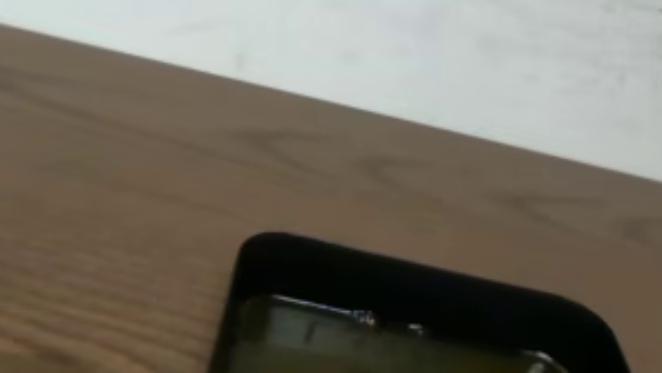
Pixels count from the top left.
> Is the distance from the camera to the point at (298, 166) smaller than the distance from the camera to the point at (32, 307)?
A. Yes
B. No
B
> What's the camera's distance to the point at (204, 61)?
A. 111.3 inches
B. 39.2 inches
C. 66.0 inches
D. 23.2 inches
D
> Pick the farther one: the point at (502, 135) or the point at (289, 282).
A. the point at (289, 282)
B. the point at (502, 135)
B
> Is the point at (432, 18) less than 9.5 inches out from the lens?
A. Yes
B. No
B
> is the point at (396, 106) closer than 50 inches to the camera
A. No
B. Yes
B
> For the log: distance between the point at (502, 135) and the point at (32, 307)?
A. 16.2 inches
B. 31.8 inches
A
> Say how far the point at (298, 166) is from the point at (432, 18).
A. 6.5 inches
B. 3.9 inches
A
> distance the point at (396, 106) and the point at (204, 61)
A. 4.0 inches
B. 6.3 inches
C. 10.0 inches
B
